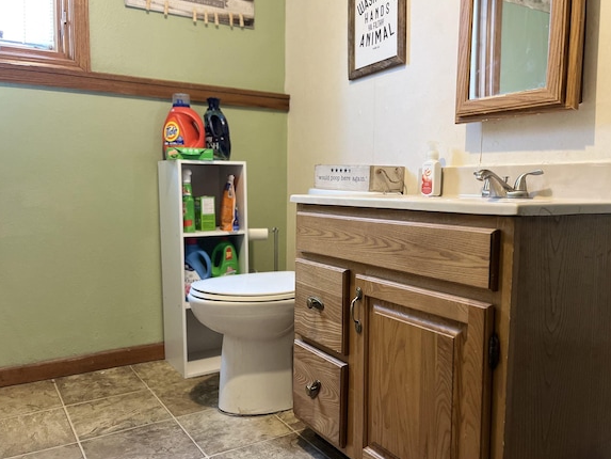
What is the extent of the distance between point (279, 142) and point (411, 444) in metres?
1.75

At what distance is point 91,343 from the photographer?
2.19 meters

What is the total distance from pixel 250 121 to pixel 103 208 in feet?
2.60

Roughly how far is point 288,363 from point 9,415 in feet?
3.20

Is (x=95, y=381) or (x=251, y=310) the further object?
(x=95, y=381)

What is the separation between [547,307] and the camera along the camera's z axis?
3.19 feet

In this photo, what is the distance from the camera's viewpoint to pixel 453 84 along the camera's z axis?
5.34ft

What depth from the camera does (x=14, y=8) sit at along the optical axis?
2032 mm

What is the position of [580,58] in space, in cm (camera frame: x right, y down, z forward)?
(67, -42, 125)

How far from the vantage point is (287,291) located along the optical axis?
1716 mm

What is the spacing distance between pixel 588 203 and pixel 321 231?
0.66 m

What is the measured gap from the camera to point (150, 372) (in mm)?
2191

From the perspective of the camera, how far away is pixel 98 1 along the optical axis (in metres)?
2.11

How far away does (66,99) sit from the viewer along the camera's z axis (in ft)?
6.79

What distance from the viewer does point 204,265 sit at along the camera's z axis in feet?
7.38

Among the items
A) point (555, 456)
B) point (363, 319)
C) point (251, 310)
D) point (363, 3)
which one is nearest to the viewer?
point (555, 456)

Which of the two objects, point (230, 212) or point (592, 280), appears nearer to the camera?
point (592, 280)

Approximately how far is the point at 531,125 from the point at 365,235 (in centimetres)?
58

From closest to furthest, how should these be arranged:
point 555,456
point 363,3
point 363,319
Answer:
point 555,456 < point 363,319 < point 363,3

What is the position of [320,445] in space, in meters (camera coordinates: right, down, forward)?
(0.05, 0.67, 1.57)

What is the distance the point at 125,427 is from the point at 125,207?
93 centimetres

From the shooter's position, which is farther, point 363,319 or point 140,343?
point 140,343

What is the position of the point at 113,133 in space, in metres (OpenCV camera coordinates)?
(-0.81, -0.40, 2.17)
